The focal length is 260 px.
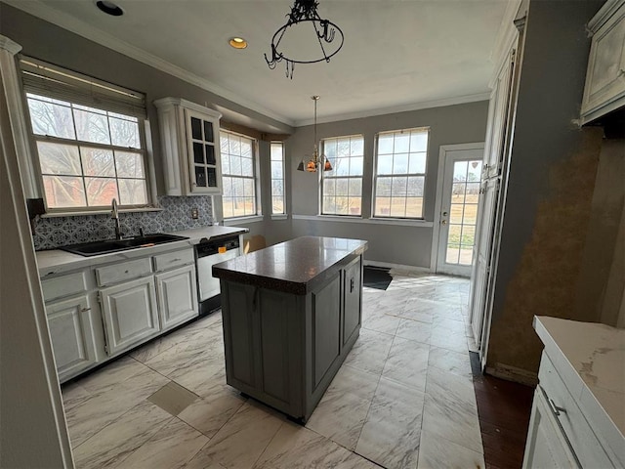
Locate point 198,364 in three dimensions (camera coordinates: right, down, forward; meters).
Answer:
(-0.95, 1.09, 2.15)

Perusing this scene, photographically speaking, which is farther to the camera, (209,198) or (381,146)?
(381,146)

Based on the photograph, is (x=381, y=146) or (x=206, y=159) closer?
(x=206, y=159)

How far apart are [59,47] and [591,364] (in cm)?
372

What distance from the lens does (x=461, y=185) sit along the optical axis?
3996 mm

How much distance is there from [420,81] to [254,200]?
325 cm

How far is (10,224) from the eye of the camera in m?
0.43

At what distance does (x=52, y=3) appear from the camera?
1.91 meters

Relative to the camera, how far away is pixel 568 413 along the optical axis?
0.79 metres

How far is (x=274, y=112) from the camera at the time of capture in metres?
4.46

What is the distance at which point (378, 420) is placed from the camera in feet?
5.34

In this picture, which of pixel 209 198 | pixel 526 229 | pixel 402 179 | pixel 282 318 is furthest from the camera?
pixel 402 179

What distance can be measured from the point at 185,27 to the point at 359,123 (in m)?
3.04

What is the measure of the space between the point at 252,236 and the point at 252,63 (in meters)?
2.83

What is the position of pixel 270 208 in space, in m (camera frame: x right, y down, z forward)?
(-0.84, -0.52, 5.22)

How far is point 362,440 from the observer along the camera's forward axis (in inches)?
59.0

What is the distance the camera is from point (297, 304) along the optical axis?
1405 mm

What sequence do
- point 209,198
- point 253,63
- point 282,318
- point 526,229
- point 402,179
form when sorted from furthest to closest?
point 402,179, point 209,198, point 253,63, point 526,229, point 282,318

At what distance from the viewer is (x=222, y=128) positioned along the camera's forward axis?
398cm

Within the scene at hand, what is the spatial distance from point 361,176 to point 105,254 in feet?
12.8

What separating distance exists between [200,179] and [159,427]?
240cm

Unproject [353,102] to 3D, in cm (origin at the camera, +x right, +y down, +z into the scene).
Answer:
(62, -204, 397)

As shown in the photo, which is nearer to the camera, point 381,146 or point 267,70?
point 267,70
